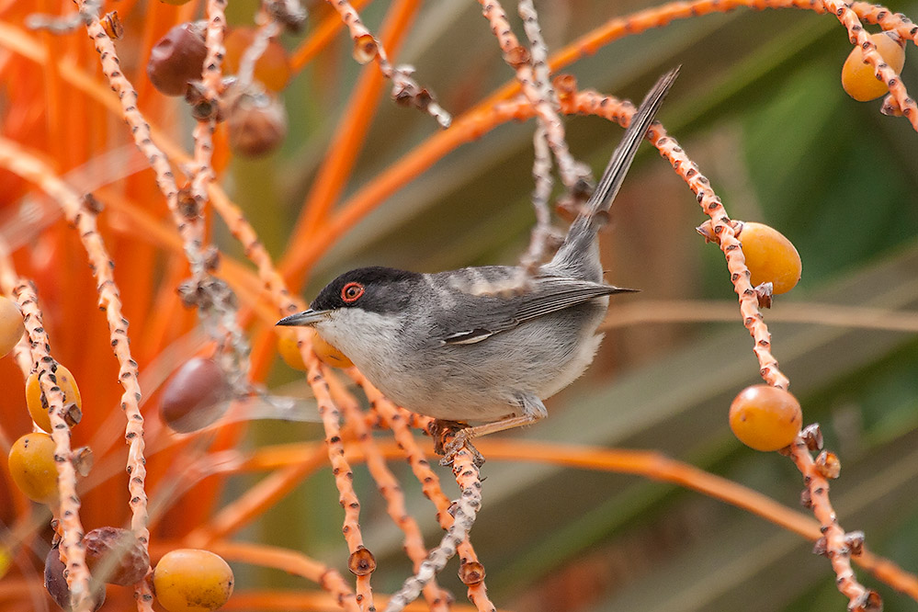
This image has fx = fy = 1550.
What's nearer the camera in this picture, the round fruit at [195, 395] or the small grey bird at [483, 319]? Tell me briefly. That would be the round fruit.
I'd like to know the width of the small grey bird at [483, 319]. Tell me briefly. The small grey bird at [483, 319]: about 2.0 inches.
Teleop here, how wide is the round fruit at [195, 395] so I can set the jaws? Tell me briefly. Around 0.7 inches, I'd say.
